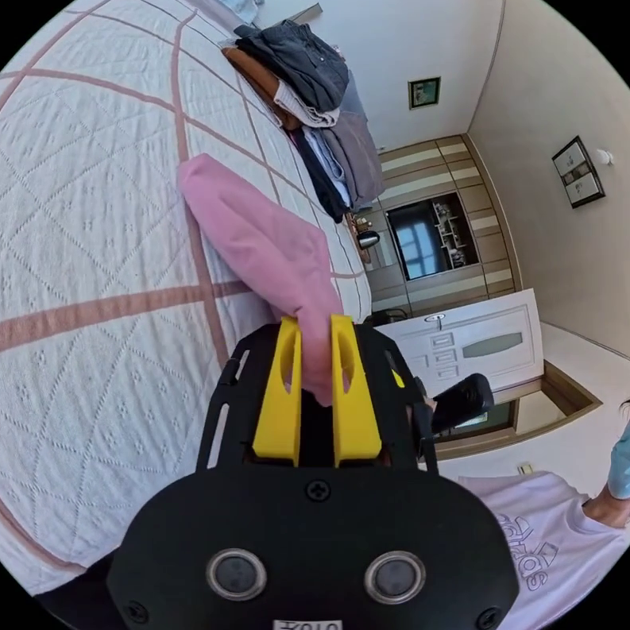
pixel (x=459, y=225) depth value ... 320.6 centimetres.
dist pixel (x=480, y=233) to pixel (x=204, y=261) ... 429.4 centimetres.
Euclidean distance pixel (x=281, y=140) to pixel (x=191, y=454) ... 63.7 centimetres.
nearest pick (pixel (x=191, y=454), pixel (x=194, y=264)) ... Pixel (x=191, y=454).
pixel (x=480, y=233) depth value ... 303.2 centimetres.
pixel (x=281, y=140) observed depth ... 45.9 centimetres.
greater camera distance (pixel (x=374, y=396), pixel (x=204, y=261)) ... Pixel (x=204, y=261).
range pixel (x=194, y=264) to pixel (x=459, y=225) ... 428.0 centimetres.
